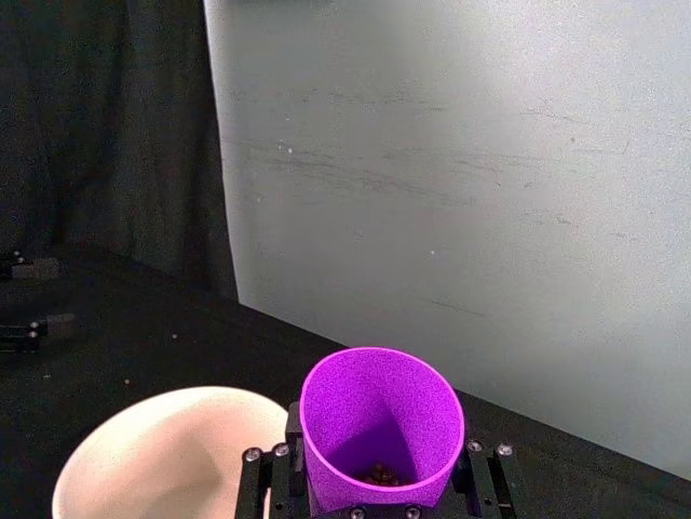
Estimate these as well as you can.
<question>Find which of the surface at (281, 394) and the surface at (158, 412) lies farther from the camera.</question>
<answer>the surface at (281, 394)</answer>
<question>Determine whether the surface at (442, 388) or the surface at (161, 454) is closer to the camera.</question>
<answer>the surface at (442, 388)</answer>
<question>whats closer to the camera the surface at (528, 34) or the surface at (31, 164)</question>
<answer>the surface at (528, 34)</answer>
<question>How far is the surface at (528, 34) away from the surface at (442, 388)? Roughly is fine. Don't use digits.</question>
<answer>six hundred six millimetres</answer>
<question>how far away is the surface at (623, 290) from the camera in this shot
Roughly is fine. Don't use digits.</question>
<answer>six hundred four millimetres</answer>
